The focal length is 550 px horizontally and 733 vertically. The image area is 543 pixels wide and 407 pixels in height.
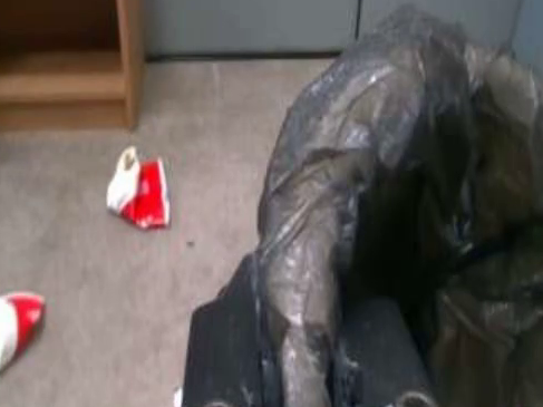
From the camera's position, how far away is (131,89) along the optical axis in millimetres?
1178

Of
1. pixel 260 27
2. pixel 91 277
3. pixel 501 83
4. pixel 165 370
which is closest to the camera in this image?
pixel 501 83

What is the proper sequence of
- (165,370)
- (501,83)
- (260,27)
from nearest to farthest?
(501,83), (165,370), (260,27)

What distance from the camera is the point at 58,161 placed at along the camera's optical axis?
1071 millimetres

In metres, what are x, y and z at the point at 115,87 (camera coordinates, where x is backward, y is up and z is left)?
(-1.203, 0.187, 0.341)

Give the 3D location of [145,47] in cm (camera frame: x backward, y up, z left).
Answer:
(-146.7, 30.5, 33.3)

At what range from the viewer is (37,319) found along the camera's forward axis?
73.0 cm

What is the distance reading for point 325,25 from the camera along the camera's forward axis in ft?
4.962

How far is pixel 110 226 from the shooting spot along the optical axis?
3.053 ft

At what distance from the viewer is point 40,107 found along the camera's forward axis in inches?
46.07

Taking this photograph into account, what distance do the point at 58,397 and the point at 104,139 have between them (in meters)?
0.566

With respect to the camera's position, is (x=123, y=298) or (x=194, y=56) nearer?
(x=123, y=298)

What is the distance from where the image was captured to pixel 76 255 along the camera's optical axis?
868 millimetres

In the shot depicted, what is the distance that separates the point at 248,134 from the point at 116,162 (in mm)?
287

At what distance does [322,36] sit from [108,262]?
87.0 cm

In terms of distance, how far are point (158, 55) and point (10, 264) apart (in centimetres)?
75.8

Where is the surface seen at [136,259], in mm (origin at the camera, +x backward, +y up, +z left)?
(-869, -67, 216)

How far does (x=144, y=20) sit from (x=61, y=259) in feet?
2.272

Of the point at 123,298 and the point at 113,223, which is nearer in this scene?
the point at 123,298

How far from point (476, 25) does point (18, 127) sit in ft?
3.870

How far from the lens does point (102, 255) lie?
872 mm

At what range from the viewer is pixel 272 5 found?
4.831 ft

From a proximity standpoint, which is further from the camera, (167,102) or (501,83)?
(167,102)
